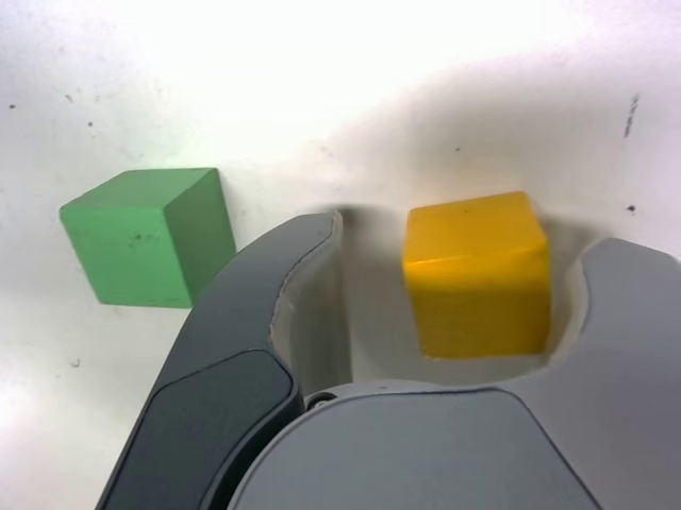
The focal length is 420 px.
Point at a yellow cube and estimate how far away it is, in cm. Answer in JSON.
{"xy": [479, 281], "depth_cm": 11.9}
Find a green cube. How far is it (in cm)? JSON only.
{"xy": [139, 244], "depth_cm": 13.7}
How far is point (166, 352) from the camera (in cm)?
22.5
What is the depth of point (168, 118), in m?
0.15
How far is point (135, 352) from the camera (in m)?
0.23
